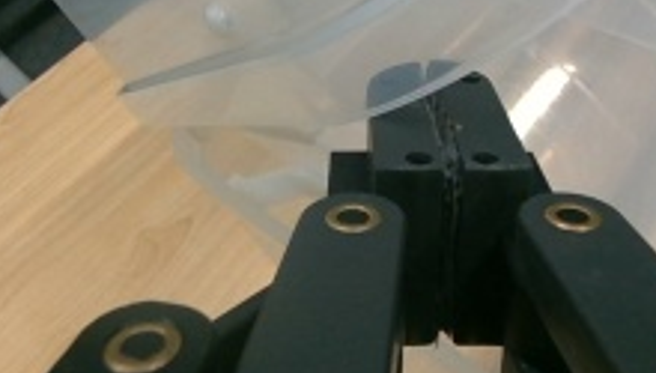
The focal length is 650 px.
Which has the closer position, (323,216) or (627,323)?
(627,323)

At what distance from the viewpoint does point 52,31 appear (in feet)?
5.427

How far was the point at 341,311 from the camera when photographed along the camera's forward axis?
0.211 feet

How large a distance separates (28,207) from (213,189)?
0.108 metres

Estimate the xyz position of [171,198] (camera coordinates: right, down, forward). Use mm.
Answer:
(-80, 5, 342)

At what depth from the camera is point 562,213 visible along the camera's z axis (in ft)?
0.259

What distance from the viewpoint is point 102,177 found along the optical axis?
36.3 cm

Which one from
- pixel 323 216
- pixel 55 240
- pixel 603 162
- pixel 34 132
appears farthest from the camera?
pixel 34 132

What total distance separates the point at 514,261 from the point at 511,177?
11 mm

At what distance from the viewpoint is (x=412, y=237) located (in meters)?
0.089

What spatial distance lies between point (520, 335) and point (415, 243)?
0.059 feet

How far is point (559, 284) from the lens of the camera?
67 mm

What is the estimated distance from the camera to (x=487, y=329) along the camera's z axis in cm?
9.3

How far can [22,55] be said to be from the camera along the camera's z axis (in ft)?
5.337

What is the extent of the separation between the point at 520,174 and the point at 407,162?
15 mm

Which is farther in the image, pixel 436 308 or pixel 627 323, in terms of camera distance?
pixel 436 308

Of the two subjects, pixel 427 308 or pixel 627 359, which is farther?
pixel 427 308

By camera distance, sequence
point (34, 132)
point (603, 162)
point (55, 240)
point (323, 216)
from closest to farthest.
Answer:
point (323, 216)
point (603, 162)
point (55, 240)
point (34, 132)

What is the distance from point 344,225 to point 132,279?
258 millimetres

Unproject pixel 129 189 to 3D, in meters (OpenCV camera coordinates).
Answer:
(-0.104, 0.001, 0.352)

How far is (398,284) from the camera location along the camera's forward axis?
0.068 m

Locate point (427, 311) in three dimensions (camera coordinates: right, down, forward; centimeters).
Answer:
(1.4, 1.7, 9.2)
